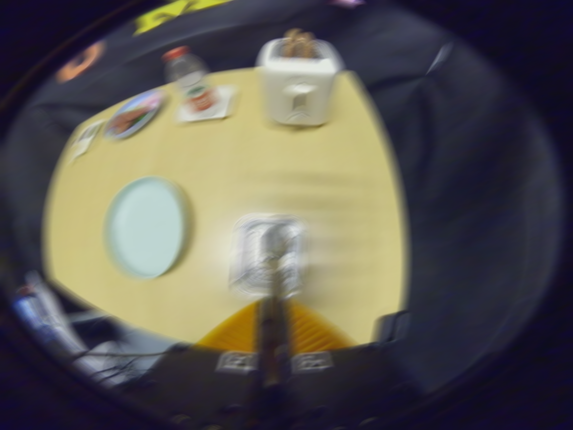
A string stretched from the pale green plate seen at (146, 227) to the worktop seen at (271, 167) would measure 267mm.
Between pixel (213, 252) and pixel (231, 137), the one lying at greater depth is pixel (231, 137).
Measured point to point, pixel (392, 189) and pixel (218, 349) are 377mm apart.
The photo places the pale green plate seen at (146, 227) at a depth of 287mm.
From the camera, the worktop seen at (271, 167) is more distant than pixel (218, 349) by 263mm.
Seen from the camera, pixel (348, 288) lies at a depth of 285mm.
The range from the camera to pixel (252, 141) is 341mm.
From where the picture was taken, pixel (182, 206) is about 283mm away.
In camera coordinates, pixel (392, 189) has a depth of 328mm.
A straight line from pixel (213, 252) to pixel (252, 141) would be 244mm long.
